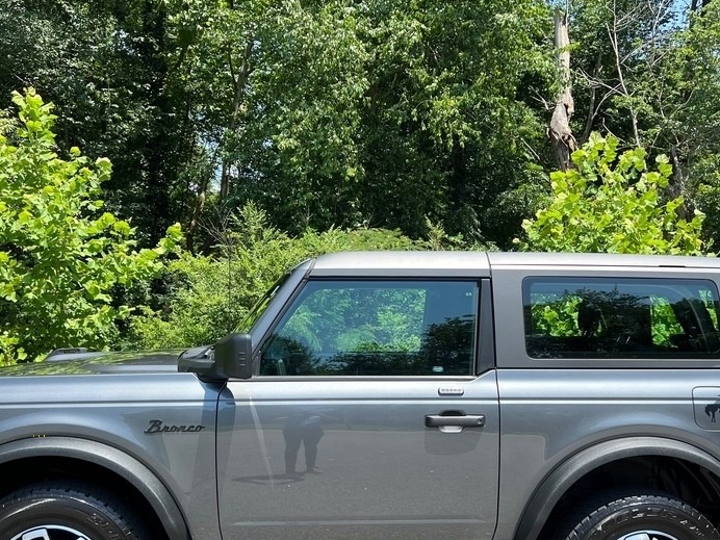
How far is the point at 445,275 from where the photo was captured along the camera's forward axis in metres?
3.69

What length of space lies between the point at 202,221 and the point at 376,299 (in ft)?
49.8

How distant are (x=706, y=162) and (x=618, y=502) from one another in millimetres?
13545

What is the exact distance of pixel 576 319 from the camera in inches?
145

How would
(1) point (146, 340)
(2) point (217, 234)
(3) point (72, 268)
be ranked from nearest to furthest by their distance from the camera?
1. (3) point (72, 268)
2. (1) point (146, 340)
3. (2) point (217, 234)

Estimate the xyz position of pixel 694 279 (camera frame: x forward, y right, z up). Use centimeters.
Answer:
(369, 156, -5)

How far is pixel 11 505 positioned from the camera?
337 cm

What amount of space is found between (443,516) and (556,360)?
2.85 feet

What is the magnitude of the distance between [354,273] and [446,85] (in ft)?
37.5

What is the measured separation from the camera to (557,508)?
369 centimetres

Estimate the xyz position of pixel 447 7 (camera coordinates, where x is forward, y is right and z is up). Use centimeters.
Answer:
(1428, 155, 462)

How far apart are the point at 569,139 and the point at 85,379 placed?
598 inches

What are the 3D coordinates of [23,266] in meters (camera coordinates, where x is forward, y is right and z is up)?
(8.08, -3.43, 0.03)

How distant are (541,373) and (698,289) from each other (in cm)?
85

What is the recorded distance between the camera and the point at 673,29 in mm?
18799

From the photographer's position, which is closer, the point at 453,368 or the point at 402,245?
the point at 453,368

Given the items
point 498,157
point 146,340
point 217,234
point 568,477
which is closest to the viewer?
point 568,477

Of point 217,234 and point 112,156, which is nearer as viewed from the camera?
point 217,234

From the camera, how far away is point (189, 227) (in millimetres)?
18951

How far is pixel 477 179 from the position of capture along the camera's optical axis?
17252mm

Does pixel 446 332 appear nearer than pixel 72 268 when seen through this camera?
Yes

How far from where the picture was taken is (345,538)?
3481mm

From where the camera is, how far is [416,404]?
3469mm
